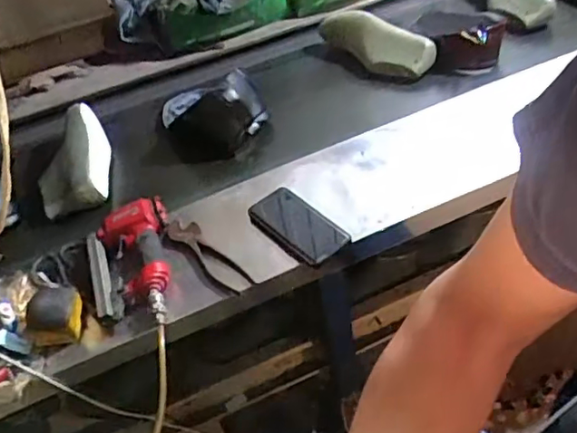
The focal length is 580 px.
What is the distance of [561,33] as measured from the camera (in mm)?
1125

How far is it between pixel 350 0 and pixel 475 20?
0.289m

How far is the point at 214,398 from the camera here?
138.2 cm

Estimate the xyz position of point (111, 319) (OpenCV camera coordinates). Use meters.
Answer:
(-0.256, 0.149, 0.849)

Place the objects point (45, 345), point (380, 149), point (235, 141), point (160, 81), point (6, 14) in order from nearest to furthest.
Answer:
point (6, 14)
point (45, 345)
point (380, 149)
point (235, 141)
point (160, 81)

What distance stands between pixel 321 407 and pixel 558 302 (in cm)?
120.6

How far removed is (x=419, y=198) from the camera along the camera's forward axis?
0.943m

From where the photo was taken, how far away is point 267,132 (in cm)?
115.8

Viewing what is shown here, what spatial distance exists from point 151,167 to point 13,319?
392 mm

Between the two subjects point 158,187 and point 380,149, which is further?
point 158,187

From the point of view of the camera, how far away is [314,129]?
3.859ft

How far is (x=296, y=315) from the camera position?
1.392 m

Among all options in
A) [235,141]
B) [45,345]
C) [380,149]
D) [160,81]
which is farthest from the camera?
[160,81]

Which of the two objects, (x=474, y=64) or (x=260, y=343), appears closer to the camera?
(x=474, y=64)

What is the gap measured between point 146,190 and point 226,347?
1.424 ft

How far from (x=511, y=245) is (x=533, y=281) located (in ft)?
0.096

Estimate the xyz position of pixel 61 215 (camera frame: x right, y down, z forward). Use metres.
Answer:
(-0.409, -0.002, 1.067)

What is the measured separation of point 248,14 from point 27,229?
65.3 cm

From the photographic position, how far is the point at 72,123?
119.0 cm

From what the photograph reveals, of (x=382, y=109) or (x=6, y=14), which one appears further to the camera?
(x=382, y=109)

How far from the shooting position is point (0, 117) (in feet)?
2.510

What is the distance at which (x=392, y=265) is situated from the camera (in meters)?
1.381

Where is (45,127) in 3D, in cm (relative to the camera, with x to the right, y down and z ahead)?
(-48.7, -17.9, 119.6)
